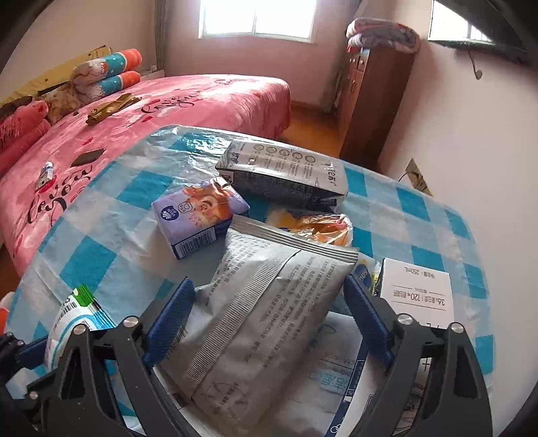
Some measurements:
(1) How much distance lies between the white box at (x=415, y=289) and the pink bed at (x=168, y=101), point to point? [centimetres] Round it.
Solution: 102 centimetres
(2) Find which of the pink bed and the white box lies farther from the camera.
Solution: the pink bed
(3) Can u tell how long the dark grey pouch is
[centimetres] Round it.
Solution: 13 centimetres
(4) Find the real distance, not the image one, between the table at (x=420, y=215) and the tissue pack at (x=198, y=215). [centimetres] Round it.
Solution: 28 centimetres
